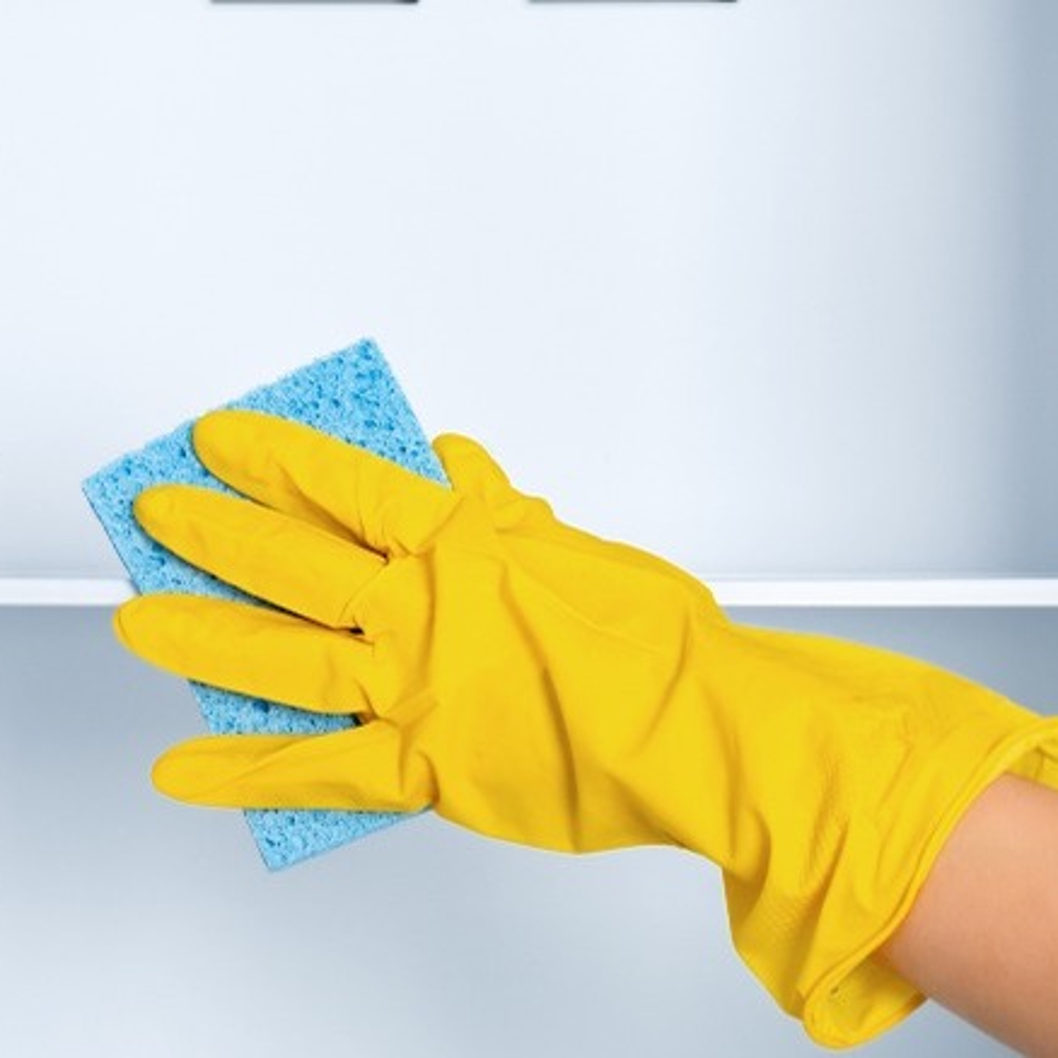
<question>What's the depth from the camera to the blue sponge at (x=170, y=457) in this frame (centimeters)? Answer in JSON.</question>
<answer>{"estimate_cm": 80.9}</answer>
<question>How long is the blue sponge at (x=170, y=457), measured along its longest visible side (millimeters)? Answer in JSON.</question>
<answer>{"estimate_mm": 133}</answer>
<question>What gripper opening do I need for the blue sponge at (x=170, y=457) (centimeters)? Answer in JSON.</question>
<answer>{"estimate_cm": 9.4}</answer>
